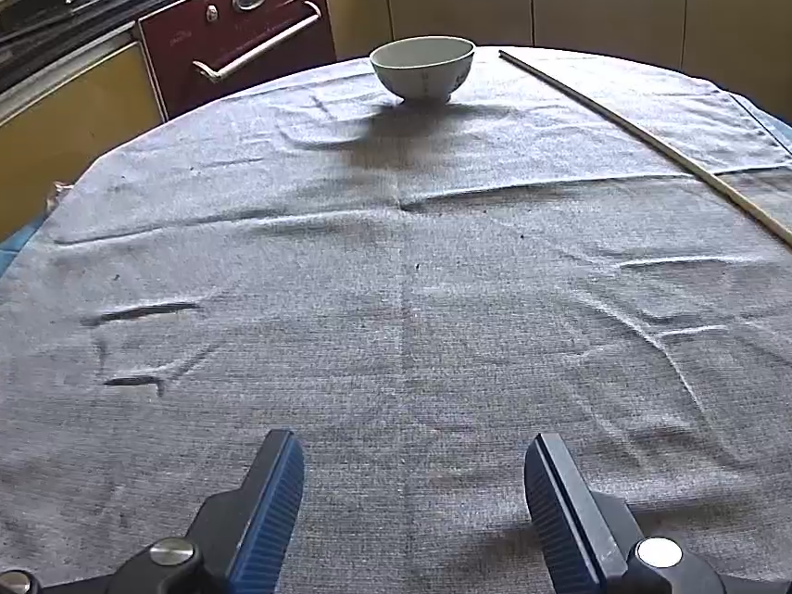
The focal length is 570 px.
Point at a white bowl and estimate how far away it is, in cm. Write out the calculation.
Pixel: (417, 68)
Edge pixels: (373, 68), (470, 68)
Size in the image = 470 − 373 = 97 px
True size ≈ 10.1 cm
Depth = focal length × true size ÷ size in the image = 570 × 10.1 ÷ 97 = 59.4 cm
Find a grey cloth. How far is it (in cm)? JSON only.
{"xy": [422, 289], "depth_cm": 37.4}
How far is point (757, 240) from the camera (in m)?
0.372
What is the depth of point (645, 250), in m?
0.376
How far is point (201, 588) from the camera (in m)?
0.074
